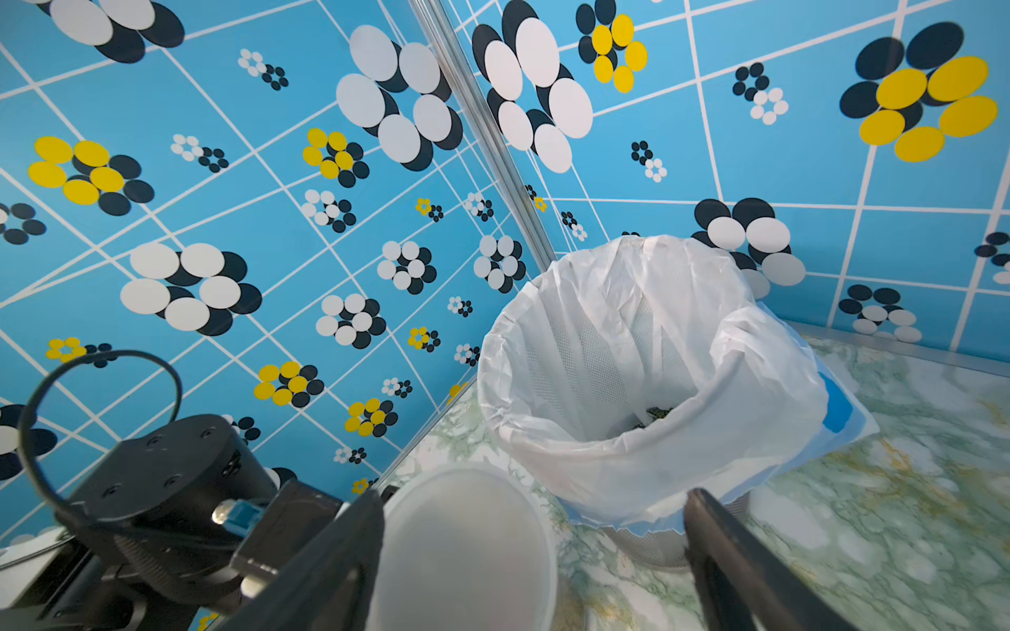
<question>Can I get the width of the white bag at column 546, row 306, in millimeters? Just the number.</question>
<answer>192</answer>
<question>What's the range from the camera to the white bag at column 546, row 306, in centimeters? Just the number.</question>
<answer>39.9</answer>
